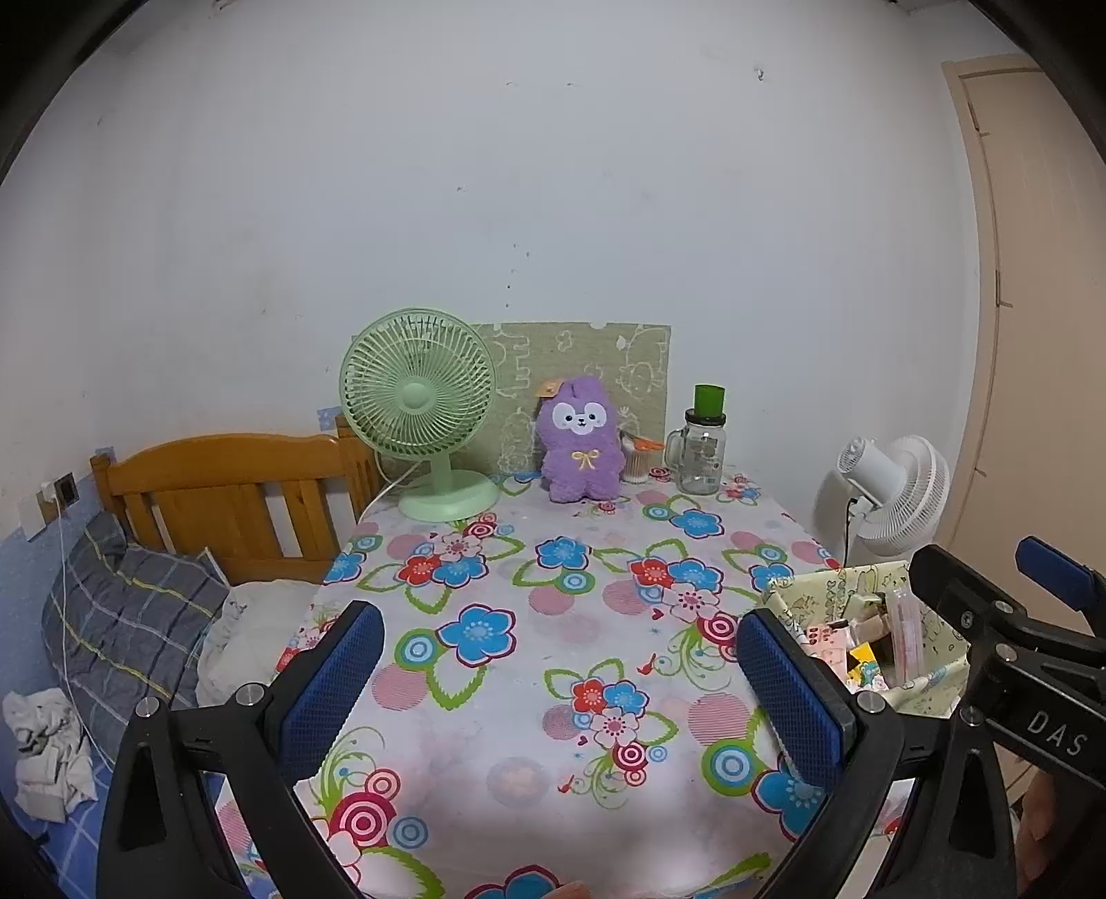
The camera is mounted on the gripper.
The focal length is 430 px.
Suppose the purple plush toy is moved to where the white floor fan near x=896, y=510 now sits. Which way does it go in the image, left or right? right
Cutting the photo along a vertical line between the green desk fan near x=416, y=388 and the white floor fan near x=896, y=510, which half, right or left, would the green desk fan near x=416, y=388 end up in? left
